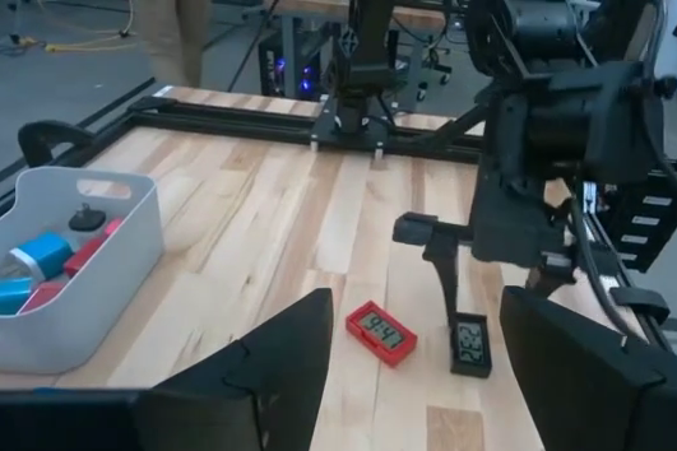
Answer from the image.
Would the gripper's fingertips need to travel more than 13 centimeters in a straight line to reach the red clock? yes
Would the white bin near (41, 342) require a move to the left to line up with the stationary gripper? no
